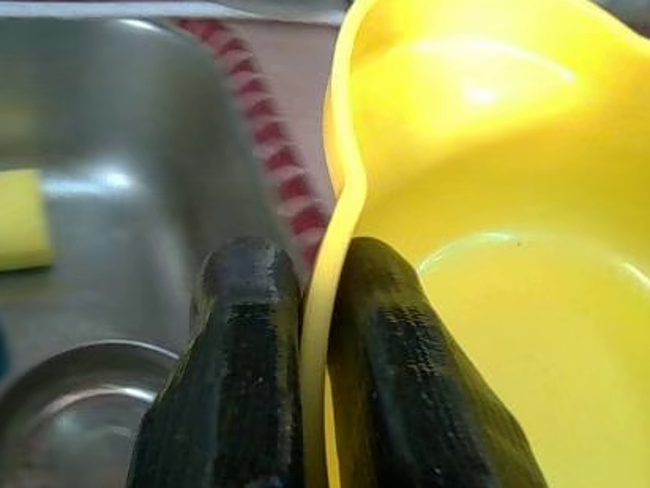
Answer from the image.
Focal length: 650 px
Estimate the distance from the camera to pixel <390, 419>.
A. 6.3 centimeters
B. 4.5 centimeters
=> A
Need depth of pixel <586, 291> from the camera.
A. 22.5 centimeters
B. 14.9 centimeters
=> B
Along the viewing direction, how far away is pixel <616, 324>?
A. 21.4 centimeters
B. 14.9 centimeters
=> B
Compute the norm of the vector from pixel <586, 291> to pixel <60, 188>.
A. 126.7 centimeters
B. 231.7 centimeters
C. 69.3 centimeters
D. 37.9 centimeters
=> D
How far does the camera sit from pixel <649, 46>?
A. 20.8 centimeters
B. 12.7 centimeters
=> B
In this picture, how far from the camera is pixel <108, 174>?
A. 90.3 centimeters
B. 44.0 centimeters
C. 185.4 centimeters
=> B
